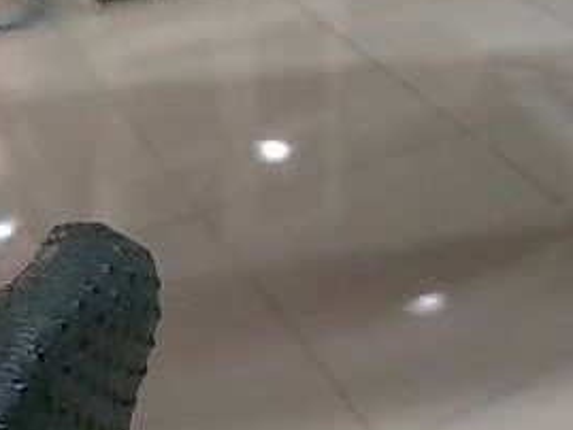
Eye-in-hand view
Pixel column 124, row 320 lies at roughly 3.7 inches from the camera.
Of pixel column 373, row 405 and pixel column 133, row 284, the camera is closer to pixel column 133, row 284.
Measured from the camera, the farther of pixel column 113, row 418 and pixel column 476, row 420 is pixel column 476, row 420.
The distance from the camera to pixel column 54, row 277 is 3.6 inches.
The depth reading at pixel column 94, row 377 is 3.3 inches.
